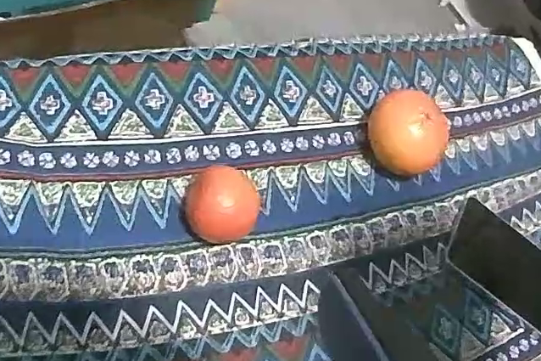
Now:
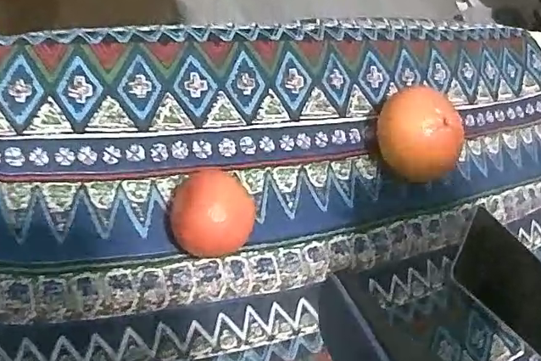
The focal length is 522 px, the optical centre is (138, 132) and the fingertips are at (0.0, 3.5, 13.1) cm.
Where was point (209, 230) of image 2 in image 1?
[220, 218]
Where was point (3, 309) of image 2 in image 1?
[40, 288]
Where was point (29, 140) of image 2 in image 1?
[59, 146]
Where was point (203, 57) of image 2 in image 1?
[209, 73]
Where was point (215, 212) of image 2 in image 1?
[225, 204]
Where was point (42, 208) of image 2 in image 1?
[73, 203]
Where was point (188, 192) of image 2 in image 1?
[200, 188]
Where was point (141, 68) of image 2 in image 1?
[155, 84]
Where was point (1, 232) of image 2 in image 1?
[37, 223]
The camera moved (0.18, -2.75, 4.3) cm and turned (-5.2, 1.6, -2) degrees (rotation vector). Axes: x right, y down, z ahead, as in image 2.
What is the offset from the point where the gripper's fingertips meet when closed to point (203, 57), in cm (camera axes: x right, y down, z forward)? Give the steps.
Match in image 1: (209, 73)
Lens distortion: small
Without the rotation = (209, 73) rotated by (5.2, -1.6, 2) degrees = (198, 27)
Disparity in y = 27 − 57 = -30 px
Pixels from centre = 27 − 132 = -105 px
Depth = (focal length × move down − pixels from centre × move ahead) ÷ disparity = (522 × (-2.75) − (-105) × 4.3) ÷ (-30) = (-1435.5 − (-451.5)) ÷ (-30) = -984 ÷ (-30) = 32.8 cm
Right of the camera = (x − centre x) × depth ÷ focal length = (203 − 138) × 32.8 ÷ 522 = 4.1 cm
Down from the camera = (y − centre y) × depth ÷ focal length = (57 − 132) × 32.8 ÷ 522 = -4.7 cm
From the fingertips = (right, down, depth) − fingertips = (4.1, -4.7, 32.8) − (0.0, 3.5, 13.1) = (4.1, -8.2, 19.7) cm
Between the fingers? no
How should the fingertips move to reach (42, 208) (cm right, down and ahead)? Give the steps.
Match in image 1: (73, 203)
Lens distortion: small
Without the rotation = (73, 203) rotated by (5.2, -1.6, 2) degrees = (57, 153)
Disparity in y = 153 − 208 = -55 px
Pixels from centre = 153 − 132 = 21 px
Depth = (focal length × move down − pixels from centre × move ahead) ÷ disparity = (522 × (-2.75) − 21 × 4.3) ÷ (-55) = (-1435.5 − 90.3) ÷ (-55) = -1525.8 ÷ (-55) = 27.7 cm
Right of the camera = (x − centre x) × depth ÷ focal length = (42 − 138) × 27.7 ÷ 522 = -5.1 cm
Down from the camera = (y − centre y) × depth ÷ focal length = (208 − 132) × 27.7 ÷ 522 = 4.0 cm
From the fingertips = (right, down, depth) − fingertips = (-5.1, 4.0, 27.7) − (0.0, 3.5, 13.1) = (-5.1, 0.5, 14.6) cm
Between the fingers? no
